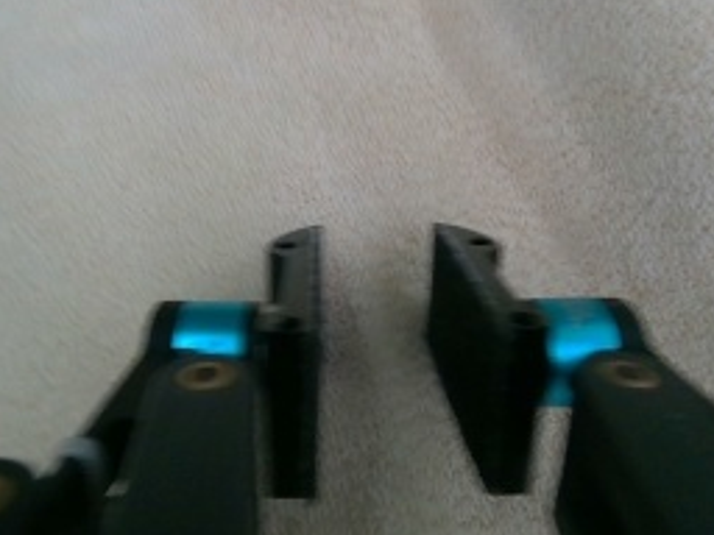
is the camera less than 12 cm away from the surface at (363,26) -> No.
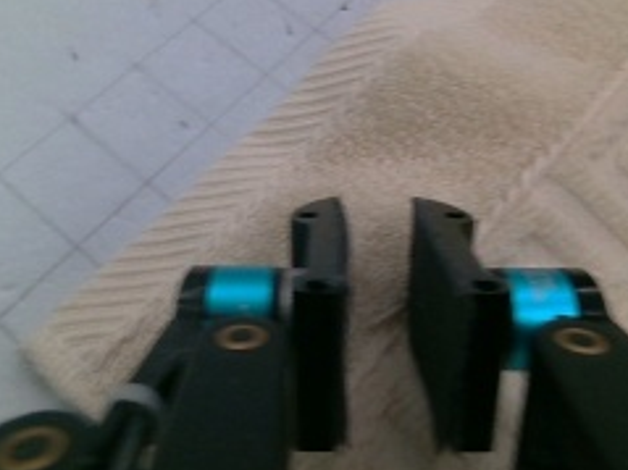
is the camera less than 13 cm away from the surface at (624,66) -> No.
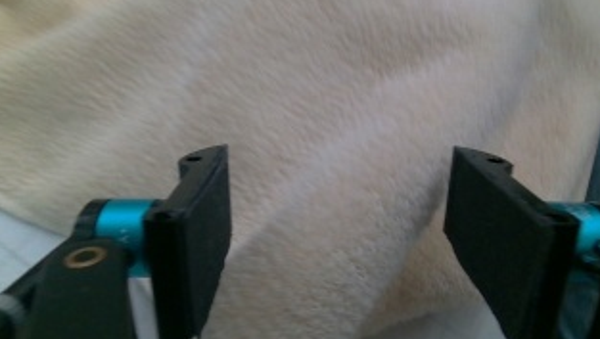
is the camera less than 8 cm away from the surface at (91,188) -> No.
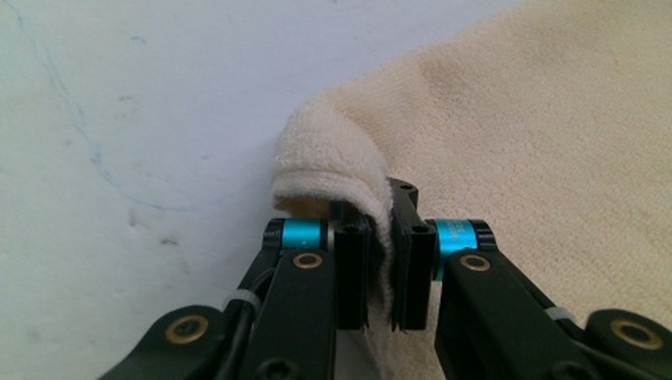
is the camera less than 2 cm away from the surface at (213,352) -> No.
